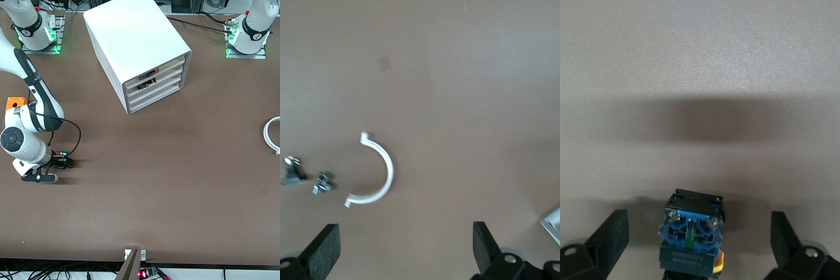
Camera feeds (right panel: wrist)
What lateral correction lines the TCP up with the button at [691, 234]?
Left: 4 mm.
